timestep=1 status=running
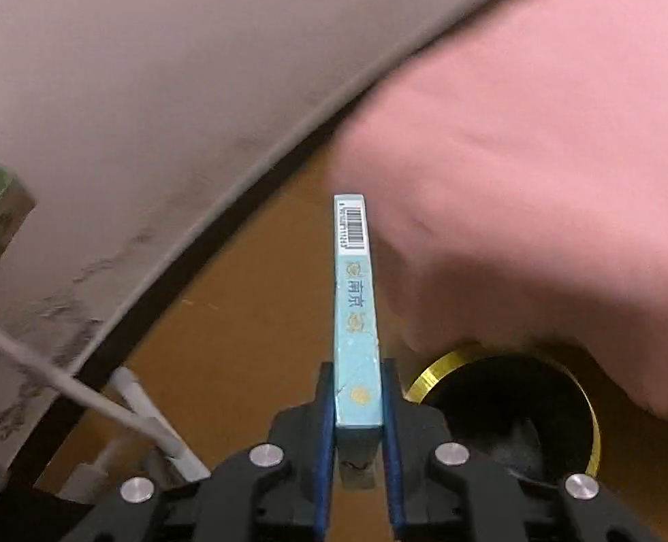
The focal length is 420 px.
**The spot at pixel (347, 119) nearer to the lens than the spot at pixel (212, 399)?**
no

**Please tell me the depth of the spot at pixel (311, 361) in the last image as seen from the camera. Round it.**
The range from the camera to the spot at pixel (311, 361) in the last image is 84 cm.

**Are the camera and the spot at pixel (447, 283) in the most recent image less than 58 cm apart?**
yes

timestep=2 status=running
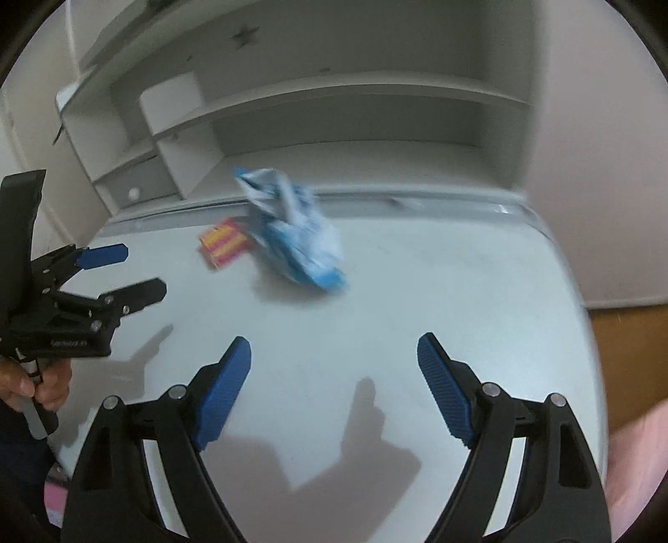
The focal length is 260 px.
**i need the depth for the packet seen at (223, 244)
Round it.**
In this image, the depth of the packet seen at (223, 244) is roughly 24 cm.

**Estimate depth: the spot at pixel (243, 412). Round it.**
The distance from the camera to the spot at pixel (243, 412) is 15 cm.

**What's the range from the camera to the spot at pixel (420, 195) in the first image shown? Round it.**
The spot at pixel (420, 195) in the first image shown has a depth from the camera of 44 cm.

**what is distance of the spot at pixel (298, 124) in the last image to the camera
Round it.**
The depth of the spot at pixel (298, 124) in the last image is 38 cm.

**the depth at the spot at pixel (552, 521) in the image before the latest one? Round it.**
The picture puts the spot at pixel (552, 521) in the image before the latest one at a depth of 6 cm.

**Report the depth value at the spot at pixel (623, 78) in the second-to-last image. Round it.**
The spot at pixel (623, 78) in the second-to-last image appears at a camera distance of 47 cm.

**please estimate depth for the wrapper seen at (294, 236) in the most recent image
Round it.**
The depth of the wrapper seen at (294, 236) in the most recent image is 19 cm.

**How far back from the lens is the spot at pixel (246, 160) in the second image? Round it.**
The range from the camera to the spot at pixel (246, 160) in the second image is 41 cm.

